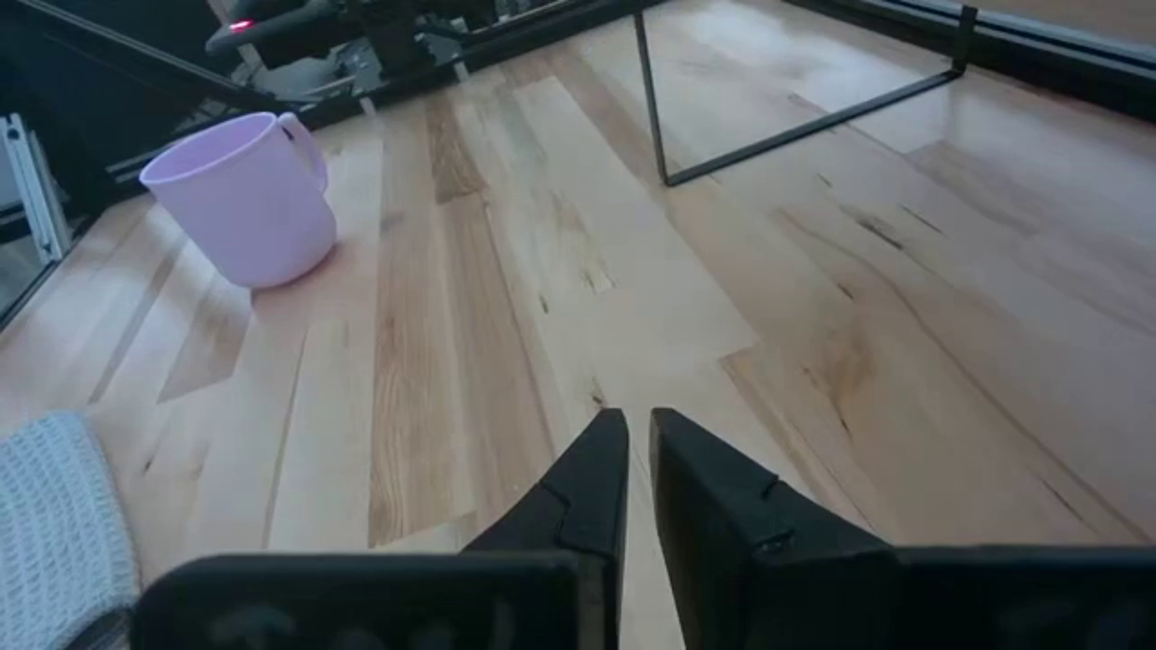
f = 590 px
Q1. How far is the pink mug seen at (239, 179) from where the picture was taken?
A1. around 343 millimetres

Q2. For a two-finger grasp, how wide is the pink mug seen at (239, 179)?
A2. around 103 millimetres

